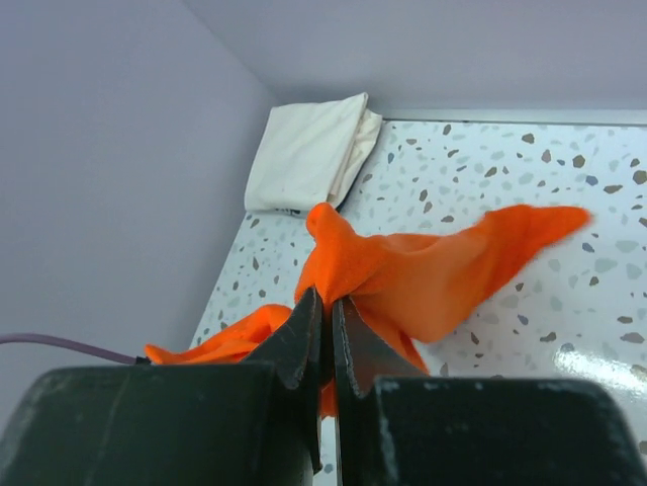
- What's the range from the camera to pixel x=40, y=328? Tell me briefly.
- It's about 0.619 m away.
- Pixel x=287, y=298 is less than 0.3 m from camera, true?
- No
- Camera-to-pixel x=3, y=320 range? Tell me briefly.
- 0.579 m.
- Quick check: how far is pixel x=63, y=87 from pixel x=40, y=328? Tell me briefly.
- About 0.370 m, straight-line.
- Pixel x=311, y=167: less than 2 m from camera?
- Yes
